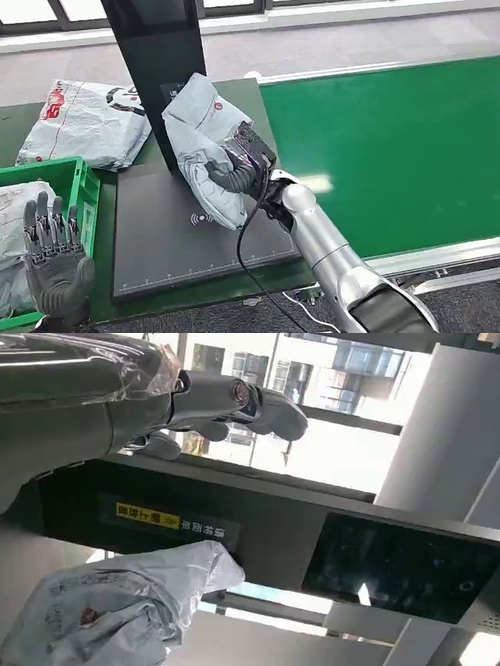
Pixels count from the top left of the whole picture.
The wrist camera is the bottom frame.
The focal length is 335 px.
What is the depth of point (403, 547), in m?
0.439
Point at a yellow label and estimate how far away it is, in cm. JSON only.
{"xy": [148, 515], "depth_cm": 48.3}
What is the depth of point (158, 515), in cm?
48.1
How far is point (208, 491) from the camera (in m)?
0.453
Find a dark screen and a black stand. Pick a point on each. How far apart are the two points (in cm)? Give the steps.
Dark screen: pixel (401, 568), depth ≈ 45.1 cm
Black stand: pixel (255, 529), depth ≈ 46.6 cm
Offset across the image ≈ 20.4 cm
Depth offset = 46.6 − 45.1 = 1.5 cm
Distance = √(offset across the image² + depth offset²) = √(20.4² + 1.5²) = 20.5 cm
